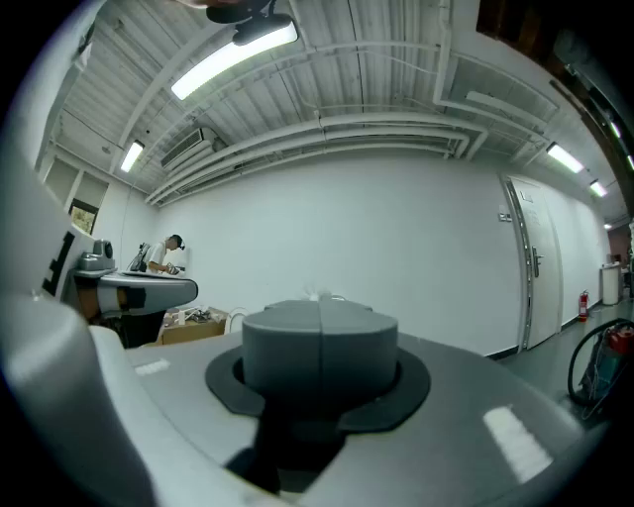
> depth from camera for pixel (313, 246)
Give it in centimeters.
139.4cm
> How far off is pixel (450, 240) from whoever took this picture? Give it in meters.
1.089m
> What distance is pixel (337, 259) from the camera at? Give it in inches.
51.7in
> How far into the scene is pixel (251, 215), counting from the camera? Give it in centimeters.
166.8cm
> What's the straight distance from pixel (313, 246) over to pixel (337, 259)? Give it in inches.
10.3in
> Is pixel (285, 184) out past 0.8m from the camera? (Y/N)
Y
